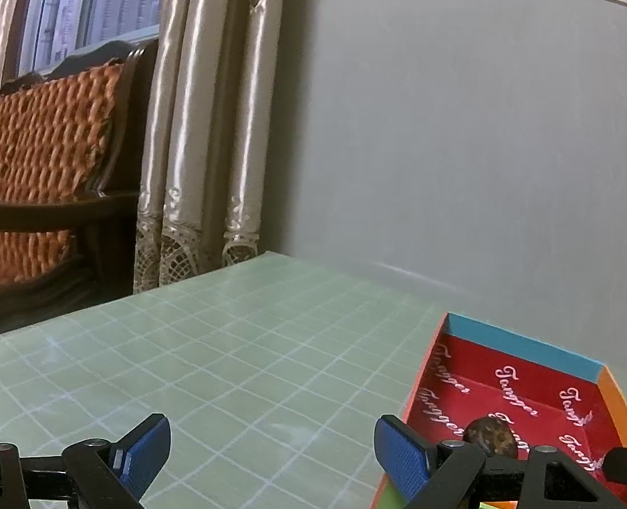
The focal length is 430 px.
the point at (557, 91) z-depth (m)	0.514
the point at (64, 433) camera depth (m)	0.208
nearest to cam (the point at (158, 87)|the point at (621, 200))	point at (621, 200)
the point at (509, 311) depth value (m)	0.586
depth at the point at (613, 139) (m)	0.482
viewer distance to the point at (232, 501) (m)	0.191
